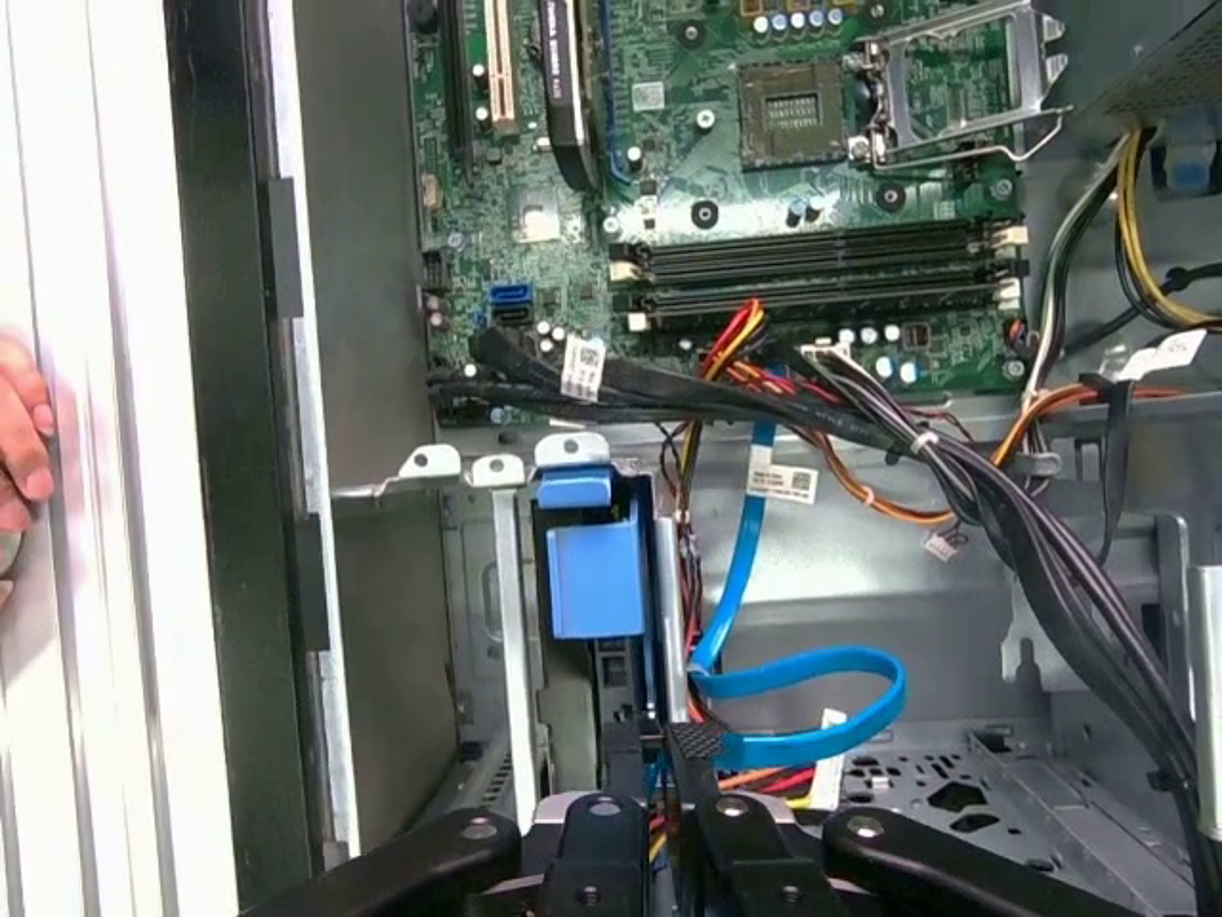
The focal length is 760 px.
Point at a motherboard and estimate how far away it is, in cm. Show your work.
Pixel: (638, 167)
Edge pixels: (419, 198), (1018, 198)
Span in the image = 1018 − 419 = 599 px
Actual span ≈ 24.4 cm
Depth = focal length × actual span / span in the image = 760 × 24.4 / 599 = 31.0 cm
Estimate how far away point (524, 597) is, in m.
0.185
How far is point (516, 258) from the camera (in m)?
0.318
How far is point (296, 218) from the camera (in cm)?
17.1
